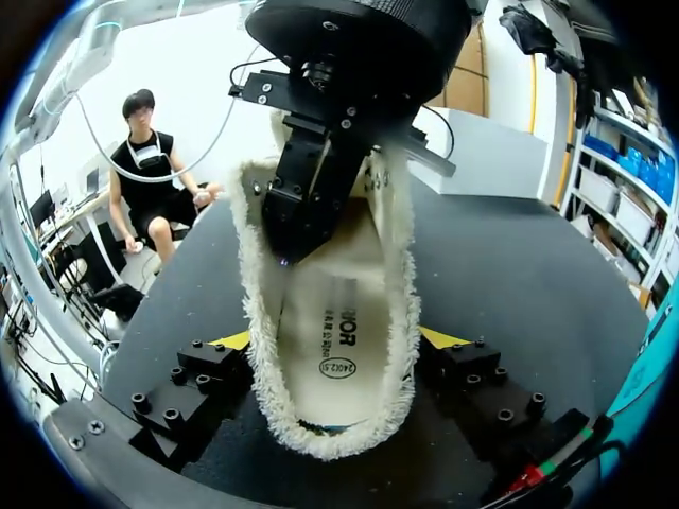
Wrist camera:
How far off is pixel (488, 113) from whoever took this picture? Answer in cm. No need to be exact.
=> Looks like 112 cm.
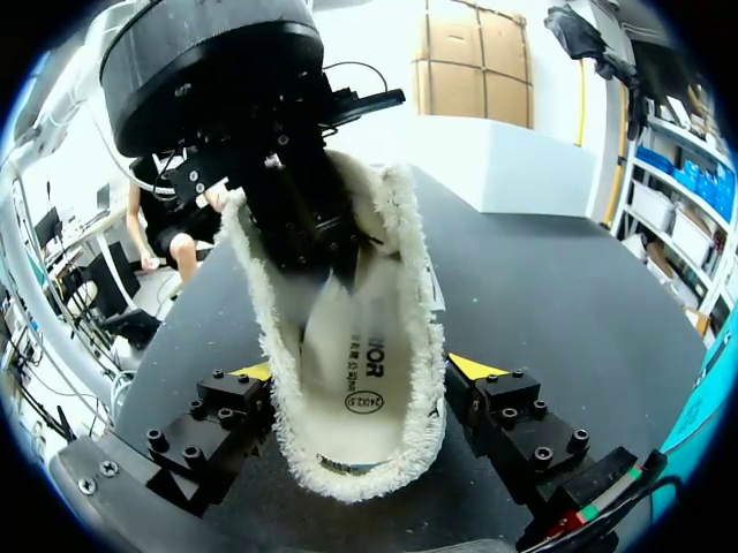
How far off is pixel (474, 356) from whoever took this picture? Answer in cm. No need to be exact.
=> Looks like 14 cm.
